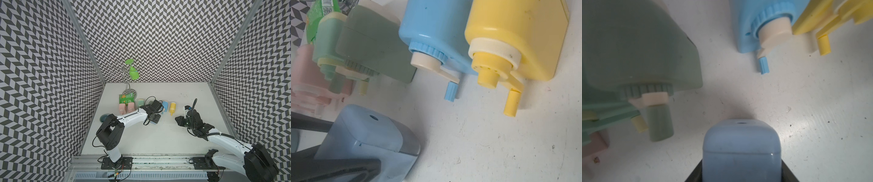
Between the surface at column 456, row 155 and the surface at column 394, row 106, the distance is 4.6 inches.
The distance between the lens and the greyish translucent tray at column 409, row 147 is 8.9 inches.
The camera is separated from the blue crank sharpener at column 436, row 11 by 6.6 inches.
Checking the surface at column 558, row 159 against the yellow crank sharpener at column 515, row 8, the one with less depth is the yellow crank sharpener at column 515, row 8.
In this photo, of the surface at column 456, row 155 and the surface at column 561, row 76, the more distant one is the surface at column 456, row 155.
